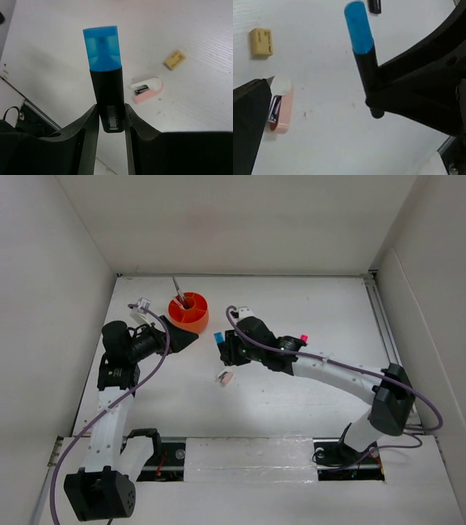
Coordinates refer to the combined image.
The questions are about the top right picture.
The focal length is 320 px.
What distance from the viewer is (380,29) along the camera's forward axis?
22.24 inches

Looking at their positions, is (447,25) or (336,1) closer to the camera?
(447,25)

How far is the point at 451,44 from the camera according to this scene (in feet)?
0.831

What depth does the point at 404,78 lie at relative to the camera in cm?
24.5

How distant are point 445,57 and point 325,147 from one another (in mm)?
252

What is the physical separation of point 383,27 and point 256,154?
0.462 meters

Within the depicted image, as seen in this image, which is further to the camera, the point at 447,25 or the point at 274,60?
the point at 274,60

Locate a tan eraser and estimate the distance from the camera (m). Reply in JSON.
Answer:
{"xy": [261, 42], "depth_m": 0.388}

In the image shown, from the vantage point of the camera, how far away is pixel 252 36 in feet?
1.278

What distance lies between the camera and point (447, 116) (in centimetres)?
25.3

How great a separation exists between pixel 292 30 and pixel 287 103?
110 millimetres

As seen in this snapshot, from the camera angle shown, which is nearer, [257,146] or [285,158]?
[257,146]

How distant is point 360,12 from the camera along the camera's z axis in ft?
0.732

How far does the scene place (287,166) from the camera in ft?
1.301

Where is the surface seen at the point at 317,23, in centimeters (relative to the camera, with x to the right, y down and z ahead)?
(-4.7, -9.6, 46.9)

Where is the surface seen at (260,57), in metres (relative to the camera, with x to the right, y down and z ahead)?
(-0.109, -0.037, 0.396)

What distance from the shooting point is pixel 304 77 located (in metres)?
0.436

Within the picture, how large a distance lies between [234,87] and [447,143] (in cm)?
43.2
